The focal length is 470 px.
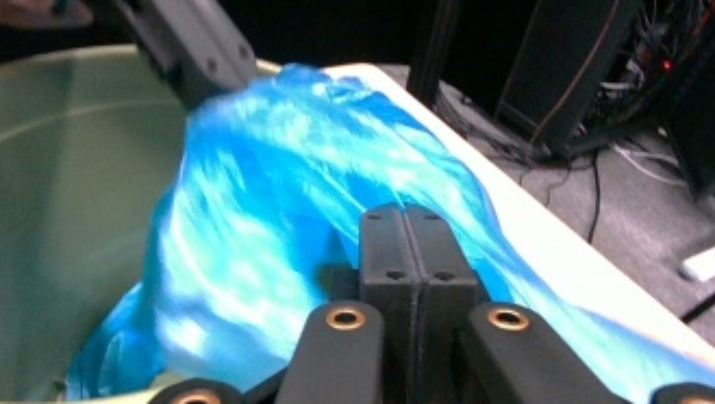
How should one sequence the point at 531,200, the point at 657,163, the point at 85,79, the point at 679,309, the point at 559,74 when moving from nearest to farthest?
the point at 85,79 < the point at 531,200 < the point at 679,309 < the point at 559,74 < the point at 657,163

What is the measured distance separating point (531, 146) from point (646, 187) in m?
0.477

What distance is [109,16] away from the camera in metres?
0.133

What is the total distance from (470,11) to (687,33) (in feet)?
2.621

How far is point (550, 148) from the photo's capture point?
1663mm

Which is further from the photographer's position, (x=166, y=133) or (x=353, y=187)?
(x=166, y=133)

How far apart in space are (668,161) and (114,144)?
2.152 m

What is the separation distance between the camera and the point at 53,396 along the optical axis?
0.303 m

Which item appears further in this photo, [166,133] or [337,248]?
[166,133]

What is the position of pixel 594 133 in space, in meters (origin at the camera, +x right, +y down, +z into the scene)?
(0.881, -0.253, 1.776)

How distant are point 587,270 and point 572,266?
0.016 meters

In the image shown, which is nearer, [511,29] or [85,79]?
[85,79]

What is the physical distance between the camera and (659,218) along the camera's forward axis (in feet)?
5.266

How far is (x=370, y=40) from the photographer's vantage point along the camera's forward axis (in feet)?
5.104

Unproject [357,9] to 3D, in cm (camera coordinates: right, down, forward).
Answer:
(0.0, -57.9, 145.0)

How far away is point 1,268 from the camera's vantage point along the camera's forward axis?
248 mm

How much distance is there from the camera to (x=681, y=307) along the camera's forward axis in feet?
4.262

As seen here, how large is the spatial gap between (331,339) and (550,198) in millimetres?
1678

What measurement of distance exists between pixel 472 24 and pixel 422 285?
67.02 inches

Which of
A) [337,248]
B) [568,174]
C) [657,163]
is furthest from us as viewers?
[657,163]

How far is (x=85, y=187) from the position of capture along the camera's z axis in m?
0.281

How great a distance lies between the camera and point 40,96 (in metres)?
0.244

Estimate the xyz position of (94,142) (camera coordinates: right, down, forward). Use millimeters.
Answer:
(-154, -35, 274)
